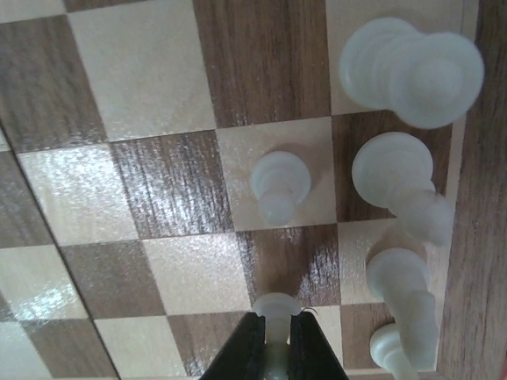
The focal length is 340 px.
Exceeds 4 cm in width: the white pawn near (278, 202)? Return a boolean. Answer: false
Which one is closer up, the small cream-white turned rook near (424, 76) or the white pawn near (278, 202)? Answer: the small cream-white turned rook
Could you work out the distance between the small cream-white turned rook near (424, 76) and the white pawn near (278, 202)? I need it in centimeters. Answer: 3.8 cm
